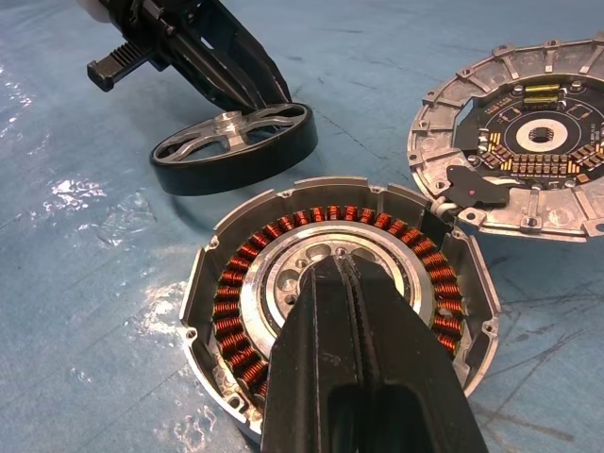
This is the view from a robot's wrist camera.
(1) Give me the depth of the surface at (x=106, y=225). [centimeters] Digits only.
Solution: 20
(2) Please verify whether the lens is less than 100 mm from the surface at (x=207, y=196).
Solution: No.
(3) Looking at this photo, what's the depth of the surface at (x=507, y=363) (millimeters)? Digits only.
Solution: 128
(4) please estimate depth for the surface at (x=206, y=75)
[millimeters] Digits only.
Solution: 193
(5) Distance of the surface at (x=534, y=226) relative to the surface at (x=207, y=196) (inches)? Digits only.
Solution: 6
